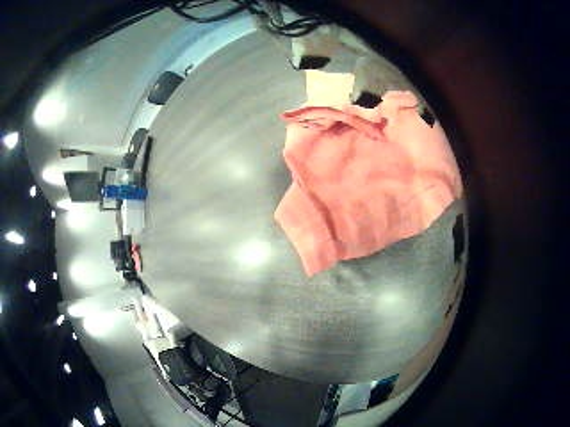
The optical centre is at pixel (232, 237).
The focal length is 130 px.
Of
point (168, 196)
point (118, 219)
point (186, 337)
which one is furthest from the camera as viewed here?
point (118, 219)

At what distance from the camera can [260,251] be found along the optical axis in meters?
0.217

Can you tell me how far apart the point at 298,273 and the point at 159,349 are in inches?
84.08

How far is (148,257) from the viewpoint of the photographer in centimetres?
62.5

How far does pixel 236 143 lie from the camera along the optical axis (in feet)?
0.763

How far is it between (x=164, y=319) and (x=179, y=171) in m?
1.743

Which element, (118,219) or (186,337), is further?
(118,219)

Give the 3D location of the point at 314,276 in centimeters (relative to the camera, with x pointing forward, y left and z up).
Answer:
(16.4, -11.6, -5.6)

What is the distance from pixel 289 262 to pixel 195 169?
1.021 ft

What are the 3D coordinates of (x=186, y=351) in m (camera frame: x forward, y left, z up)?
(0.946, 0.422, -1.062)

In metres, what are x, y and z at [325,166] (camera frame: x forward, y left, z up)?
(0.113, -0.099, 0.075)

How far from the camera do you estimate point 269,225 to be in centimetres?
20.5

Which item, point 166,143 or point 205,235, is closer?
point 205,235

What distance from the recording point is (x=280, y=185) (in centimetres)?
18.8

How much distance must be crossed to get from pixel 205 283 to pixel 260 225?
20.7 centimetres

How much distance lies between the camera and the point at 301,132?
11.9 centimetres

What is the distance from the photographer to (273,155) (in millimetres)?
189

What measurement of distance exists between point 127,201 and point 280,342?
816 millimetres

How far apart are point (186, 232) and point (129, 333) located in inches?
193.47

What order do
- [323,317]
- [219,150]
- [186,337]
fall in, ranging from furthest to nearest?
[186,337] → [219,150] → [323,317]

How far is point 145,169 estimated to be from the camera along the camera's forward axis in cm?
63.5

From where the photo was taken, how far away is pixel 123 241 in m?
3.414

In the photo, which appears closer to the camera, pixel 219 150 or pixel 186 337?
pixel 219 150
